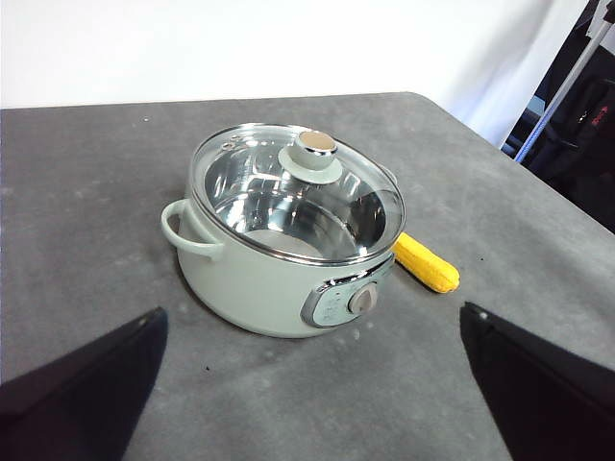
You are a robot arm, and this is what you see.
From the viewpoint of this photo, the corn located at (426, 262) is 59.6 centimetres away.
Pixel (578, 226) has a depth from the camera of 86.3 centimetres.
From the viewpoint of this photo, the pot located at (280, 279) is 40.1 centimetres away.
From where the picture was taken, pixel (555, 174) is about 170.3 centimetres away.
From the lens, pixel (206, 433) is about 39.3 centimetres away.
